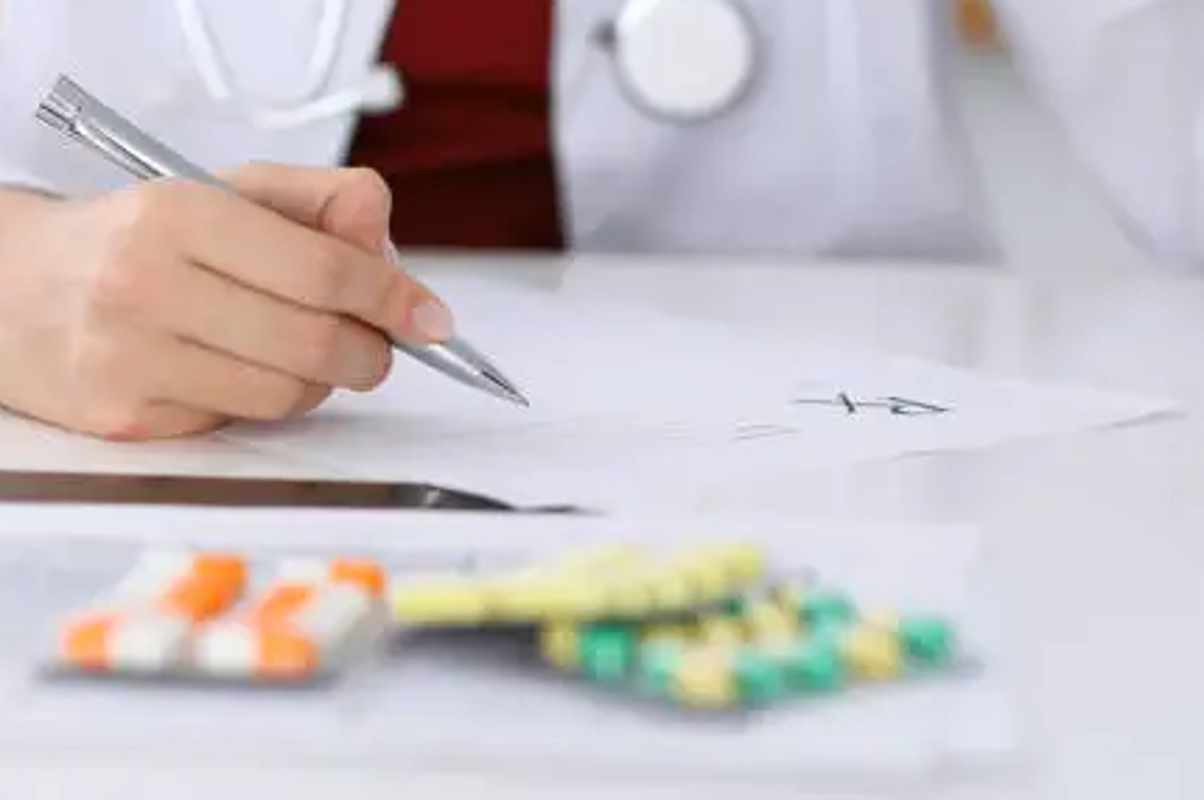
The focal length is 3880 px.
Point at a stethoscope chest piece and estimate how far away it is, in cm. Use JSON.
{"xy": [681, 51], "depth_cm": 122.6}
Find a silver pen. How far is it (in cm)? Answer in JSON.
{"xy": [172, 166], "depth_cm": 91.0}
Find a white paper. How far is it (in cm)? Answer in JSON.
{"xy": [667, 409], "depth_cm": 92.8}
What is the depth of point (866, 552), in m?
0.787
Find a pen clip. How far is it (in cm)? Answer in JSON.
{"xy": [93, 127], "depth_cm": 90.6}
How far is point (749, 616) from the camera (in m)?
0.717
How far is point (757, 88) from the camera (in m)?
1.265
